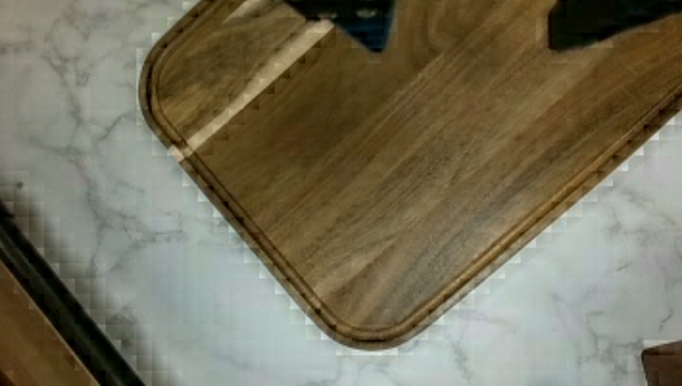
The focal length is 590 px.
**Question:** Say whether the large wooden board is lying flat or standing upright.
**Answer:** Lying flat

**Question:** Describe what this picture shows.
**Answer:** A wooden cutting board with rounded corners and a groove around its edge lies on a white marble-patterned surface, with dark gripper fingers at the top of the view.

**Question:** What's the camera depth reading for the point seen at [417, 173]?
**Answer:** From where the picture was taken, the point seen at [417, 173] is about 17.6 inches away.

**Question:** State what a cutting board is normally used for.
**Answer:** It is used as a surface for chopping and slicing food.

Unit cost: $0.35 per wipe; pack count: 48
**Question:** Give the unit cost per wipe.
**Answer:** The unit cost is $0.35 per wipe.

**Question:** Give the 3D distance separating the surface at [18, 377] and the point seen at [417, 173].
**Answer:** The distance of the surface at [18, 377] from the point seen at [417, 173] is about 12.2 inches.

**Question:** Is it the surface at [18, 377] or the surface at [148, 133] that's closer to the camera?
**Answer:** Between the surface at [18, 377] and the surface at [148, 133], the one that comes first in depth is the surface at [18, 377].

